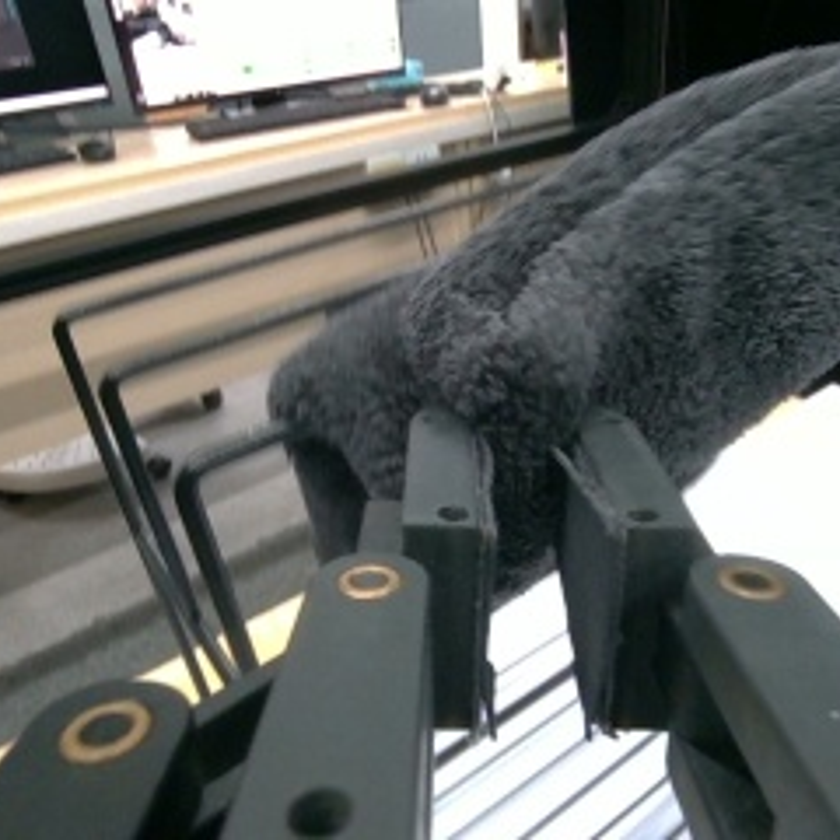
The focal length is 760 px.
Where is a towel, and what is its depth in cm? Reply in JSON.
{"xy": [687, 271], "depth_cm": 12.9}
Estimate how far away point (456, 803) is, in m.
0.352
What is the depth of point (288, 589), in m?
1.440
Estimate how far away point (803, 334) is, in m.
0.138
